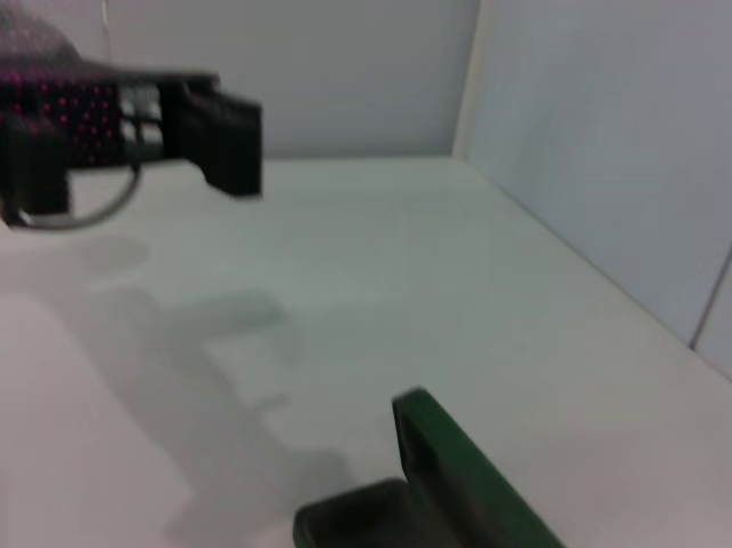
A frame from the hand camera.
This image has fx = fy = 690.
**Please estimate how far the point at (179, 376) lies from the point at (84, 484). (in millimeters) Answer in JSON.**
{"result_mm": 88}

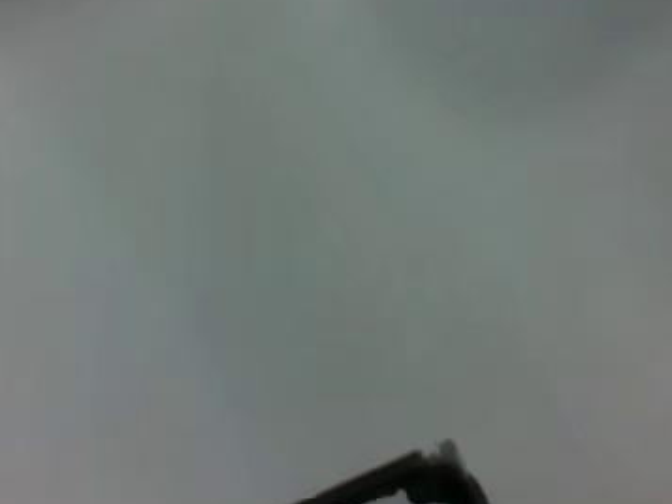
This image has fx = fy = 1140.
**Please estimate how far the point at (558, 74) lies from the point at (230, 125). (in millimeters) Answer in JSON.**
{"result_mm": 80}

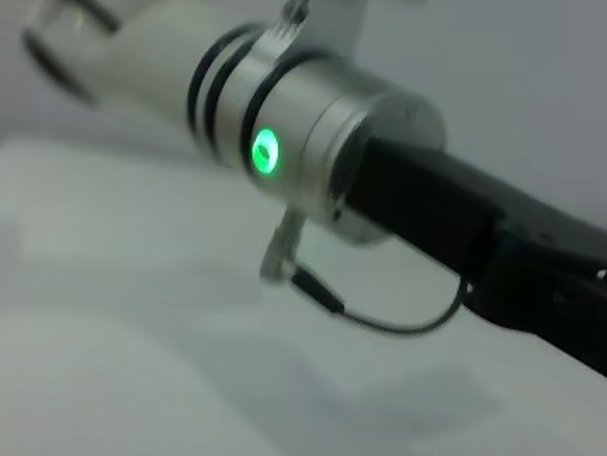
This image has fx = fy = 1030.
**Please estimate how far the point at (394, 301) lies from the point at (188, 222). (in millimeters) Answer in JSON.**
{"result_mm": 136}

